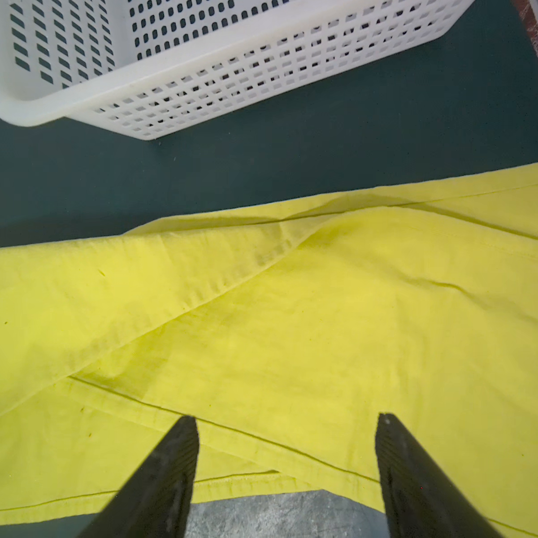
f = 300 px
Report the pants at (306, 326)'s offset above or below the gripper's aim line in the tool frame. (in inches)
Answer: 2.2 inches down.
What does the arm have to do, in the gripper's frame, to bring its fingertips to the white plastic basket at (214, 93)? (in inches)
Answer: 2.0 inches to the left, 3.7 inches up, 7.5 inches forward.
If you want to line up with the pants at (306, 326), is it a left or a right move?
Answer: Right.
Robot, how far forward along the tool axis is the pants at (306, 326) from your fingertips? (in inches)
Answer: About 4.9 inches.
